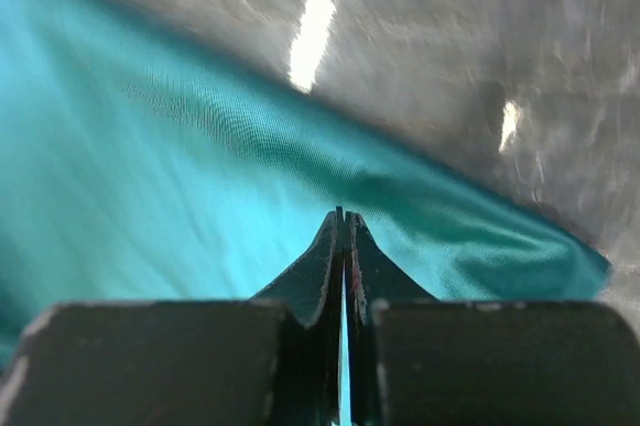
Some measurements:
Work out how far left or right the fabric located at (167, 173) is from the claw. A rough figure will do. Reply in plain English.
Roughly 7 cm left for the fabric.
